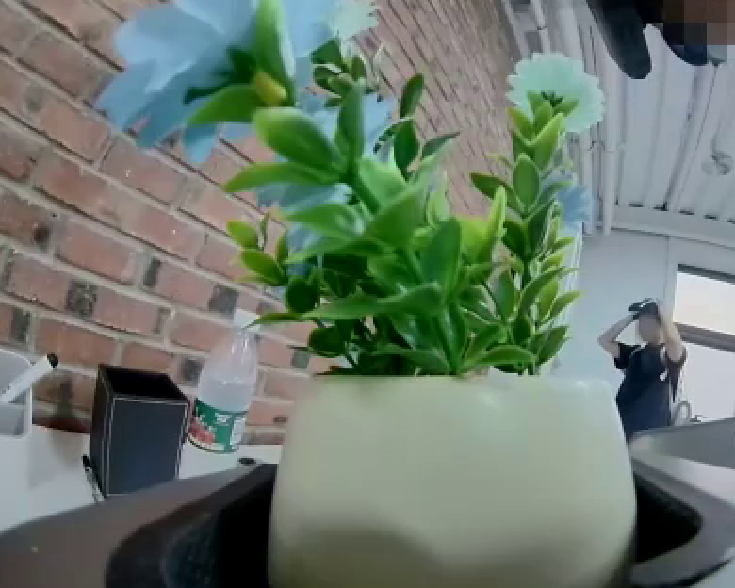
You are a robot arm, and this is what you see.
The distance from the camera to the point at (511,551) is 3.9 cm.
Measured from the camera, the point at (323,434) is 6.7 cm away.
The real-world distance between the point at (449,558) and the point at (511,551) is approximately 1.3 cm.
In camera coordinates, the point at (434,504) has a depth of 5.0 cm.
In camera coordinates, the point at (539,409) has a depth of 5.7 cm.
